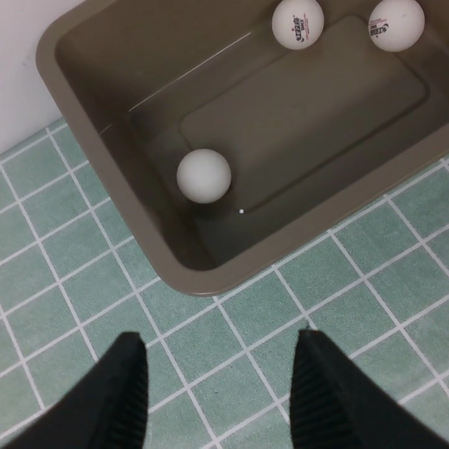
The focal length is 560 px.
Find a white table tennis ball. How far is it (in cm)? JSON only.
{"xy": [396, 24], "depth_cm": 42.2}
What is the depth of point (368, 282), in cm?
39.2
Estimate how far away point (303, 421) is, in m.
0.106
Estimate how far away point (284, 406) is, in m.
0.370
